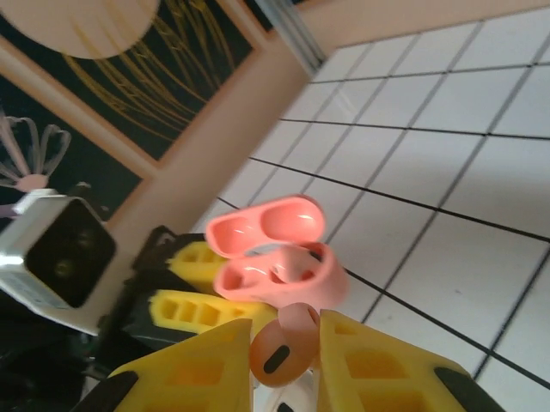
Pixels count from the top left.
Operator: depth from camera for the coral-pink earbud located at (283, 347)
(Unit: cm)
Robot: Approximately 8.5 centimeters
Operator: From where this photo was taken, how far away is the point at (491, 280)? (Unit: cm)
Robot: Approximately 27.2 centimeters
